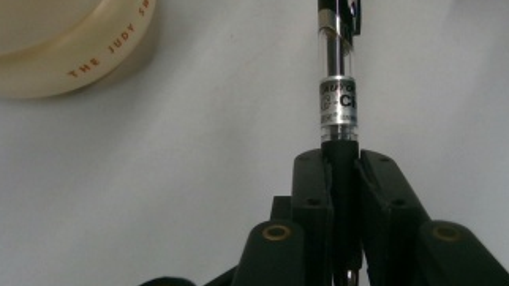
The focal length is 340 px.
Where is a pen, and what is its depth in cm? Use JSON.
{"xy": [342, 190], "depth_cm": 9.5}
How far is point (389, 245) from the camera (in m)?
0.075
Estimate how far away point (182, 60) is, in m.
0.163
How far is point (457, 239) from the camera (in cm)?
6.9
